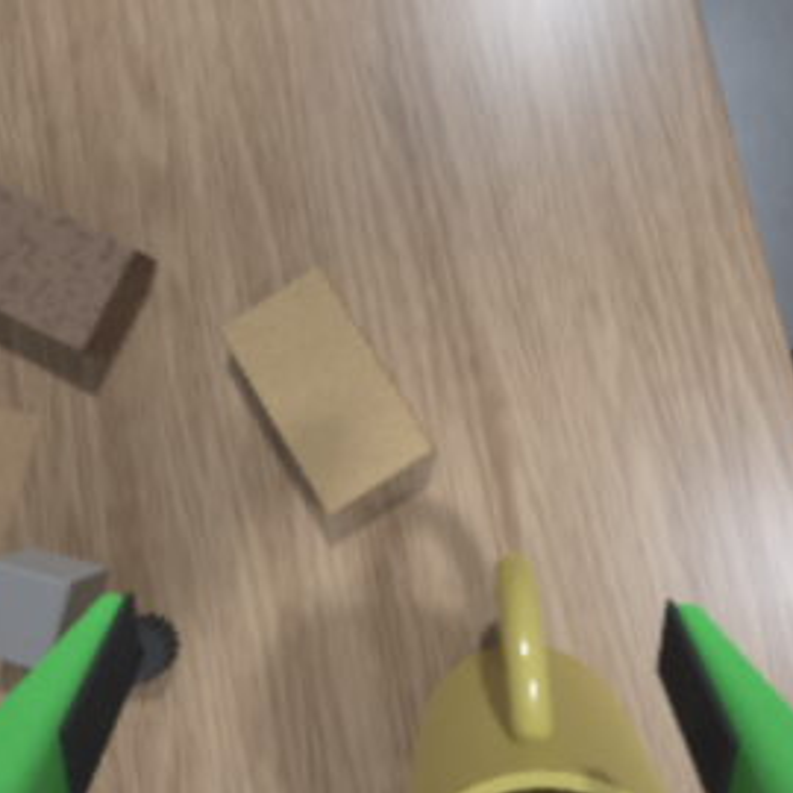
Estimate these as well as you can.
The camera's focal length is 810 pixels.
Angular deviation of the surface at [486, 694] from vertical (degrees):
0°
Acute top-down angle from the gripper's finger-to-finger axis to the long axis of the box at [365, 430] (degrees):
57°
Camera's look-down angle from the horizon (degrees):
84°
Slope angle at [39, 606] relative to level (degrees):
0°
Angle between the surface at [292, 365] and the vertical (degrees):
90°
